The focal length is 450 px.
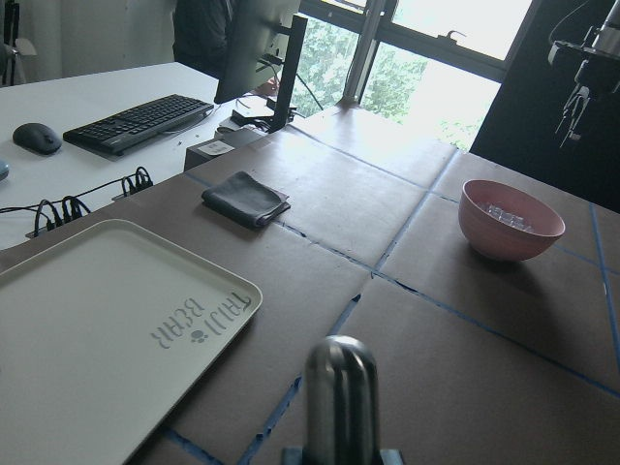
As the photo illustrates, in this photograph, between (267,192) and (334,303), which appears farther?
(267,192)

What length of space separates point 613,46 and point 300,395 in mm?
780

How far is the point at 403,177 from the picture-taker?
3.550ft

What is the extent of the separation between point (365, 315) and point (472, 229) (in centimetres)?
31.0

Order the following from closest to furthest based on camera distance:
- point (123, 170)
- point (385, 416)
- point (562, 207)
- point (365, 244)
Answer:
point (385, 416) < point (365, 244) < point (123, 170) < point (562, 207)

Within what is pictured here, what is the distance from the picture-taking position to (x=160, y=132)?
1.156 m

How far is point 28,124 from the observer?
983 millimetres

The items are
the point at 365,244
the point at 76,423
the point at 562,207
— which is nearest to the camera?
the point at 76,423

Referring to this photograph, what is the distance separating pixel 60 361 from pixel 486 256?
699 millimetres

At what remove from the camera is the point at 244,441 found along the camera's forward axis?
17.17 inches

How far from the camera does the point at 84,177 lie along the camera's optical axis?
0.922 metres

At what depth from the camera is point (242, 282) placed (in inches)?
24.18

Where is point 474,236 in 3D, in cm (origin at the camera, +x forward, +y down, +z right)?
(82.1, 0.3, 29.8)

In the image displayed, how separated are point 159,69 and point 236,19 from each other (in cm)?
73.0

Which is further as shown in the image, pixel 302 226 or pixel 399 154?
pixel 399 154

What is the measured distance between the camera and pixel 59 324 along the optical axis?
19.33 inches

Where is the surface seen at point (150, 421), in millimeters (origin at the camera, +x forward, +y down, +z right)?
(426, 177, -151)

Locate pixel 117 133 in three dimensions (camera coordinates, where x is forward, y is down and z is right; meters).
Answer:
(1.062, -0.240, -0.454)

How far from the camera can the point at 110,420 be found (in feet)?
1.371

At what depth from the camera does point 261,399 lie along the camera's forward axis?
0.479 meters

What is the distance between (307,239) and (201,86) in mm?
1012

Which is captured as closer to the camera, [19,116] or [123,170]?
[123,170]

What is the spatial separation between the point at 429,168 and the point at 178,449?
3.148 feet
